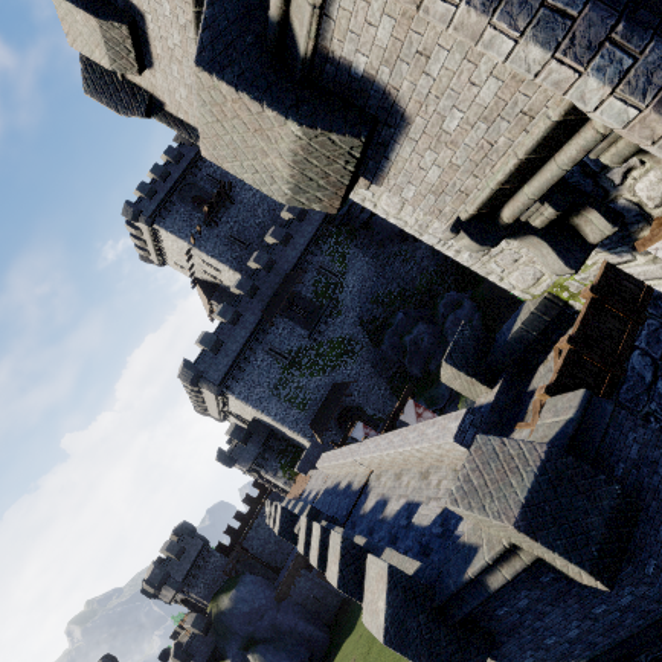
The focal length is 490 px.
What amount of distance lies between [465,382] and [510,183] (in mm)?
9196

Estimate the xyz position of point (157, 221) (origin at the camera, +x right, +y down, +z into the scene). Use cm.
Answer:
(-1822, -1118, 5047)

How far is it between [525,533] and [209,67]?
683 centimetres

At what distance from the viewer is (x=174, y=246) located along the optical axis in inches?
2079

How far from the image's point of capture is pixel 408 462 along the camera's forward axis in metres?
16.8

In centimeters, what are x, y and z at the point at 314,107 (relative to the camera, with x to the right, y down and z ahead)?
(-19, -211, 489)

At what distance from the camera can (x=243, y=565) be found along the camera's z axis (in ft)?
165

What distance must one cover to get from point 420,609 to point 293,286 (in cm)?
3706

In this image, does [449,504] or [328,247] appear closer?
[449,504]

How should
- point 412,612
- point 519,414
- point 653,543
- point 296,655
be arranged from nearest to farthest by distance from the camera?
point 653,543
point 412,612
point 519,414
point 296,655

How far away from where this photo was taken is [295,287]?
45.3 meters

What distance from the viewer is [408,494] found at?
15891 mm

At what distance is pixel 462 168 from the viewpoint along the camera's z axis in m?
5.04

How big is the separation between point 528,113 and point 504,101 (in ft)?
0.71

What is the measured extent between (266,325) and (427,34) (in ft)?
132

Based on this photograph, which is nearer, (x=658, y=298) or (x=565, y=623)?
(x=565, y=623)

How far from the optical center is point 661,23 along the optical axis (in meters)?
3.66

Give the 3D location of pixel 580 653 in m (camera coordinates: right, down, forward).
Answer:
(4.19, 5.50, 8.27)

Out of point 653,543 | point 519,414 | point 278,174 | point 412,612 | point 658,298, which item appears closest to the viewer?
point 278,174

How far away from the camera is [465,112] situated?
4508 mm

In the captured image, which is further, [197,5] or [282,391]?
[282,391]

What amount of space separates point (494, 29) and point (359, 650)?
41.5m

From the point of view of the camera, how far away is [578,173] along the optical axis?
5111 mm
